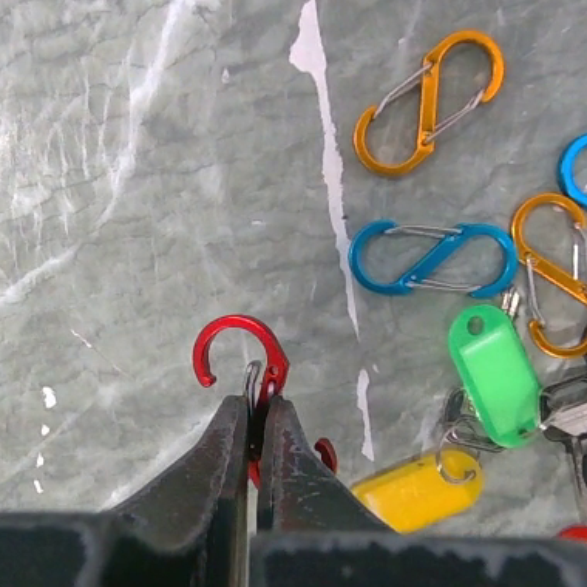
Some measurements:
1. Please, the length of the green tag near 491,360?
4.7 centimeters.
2. For a 1 centimeter opening, is the green tag near 491,360 narrow enough? Return a boolean.
False
3. Estimate how far the yellow tag near 408,495 lies from the green tag near 491,360 in the physical scene.
5.1 centimeters.
